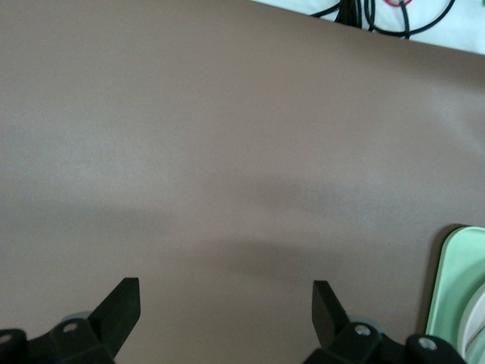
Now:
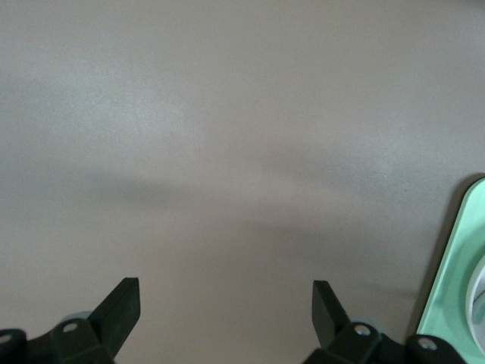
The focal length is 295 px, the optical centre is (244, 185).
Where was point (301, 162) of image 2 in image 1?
[290, 221]
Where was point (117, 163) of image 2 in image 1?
[106, 230]
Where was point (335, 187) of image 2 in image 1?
[323, 244]
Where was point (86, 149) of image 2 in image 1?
[75, 217]
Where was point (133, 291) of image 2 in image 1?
on the gripper
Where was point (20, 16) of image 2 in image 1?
[14, 93]
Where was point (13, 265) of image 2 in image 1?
out of view
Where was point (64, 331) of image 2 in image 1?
on the gripper
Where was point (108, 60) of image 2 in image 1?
[99, 131]
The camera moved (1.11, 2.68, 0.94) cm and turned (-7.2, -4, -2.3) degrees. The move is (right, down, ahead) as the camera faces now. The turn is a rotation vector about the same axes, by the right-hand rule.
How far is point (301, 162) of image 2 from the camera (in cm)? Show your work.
Same point in image 1: (290, 221)
Lens distortion: small
Corrected for the turn = (290, 221) rotated by (7.2, 4, 2.3) degrees = (310, 186)
Shift in y = 186 − 162 = 24 px
Pixels from centre = 186 − 185 = 1 px
Depth = (focal length × move down − pixels from centre × move ahead) ÷ shift = (295 × 2.68 − 1 × 0.94) ÷ 24 = (790.6 − 0.94) ÷ 24 = 789.66 ÷ 24 = 32.9 cm
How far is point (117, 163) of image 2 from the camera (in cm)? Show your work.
Same point in image 1: (106, 230)
Lens distortion: small
Corrected for the turn = (106, 230) rotated by (7.2, 4, 2.3) degrees = (131, 187)
Shift in y = 187 − 163 = 24 px
Pixels from centre = 187 − 185 = 2 px
Depth = (focal length × move down − pixels from centre × move ahead) ÷ shift = (295 × 2.68 − 2 × 0.94) ÷ 24 = (790.6 − 1.88) ÷ 24 = 788.72 ÷ 24 = 32.9 cm
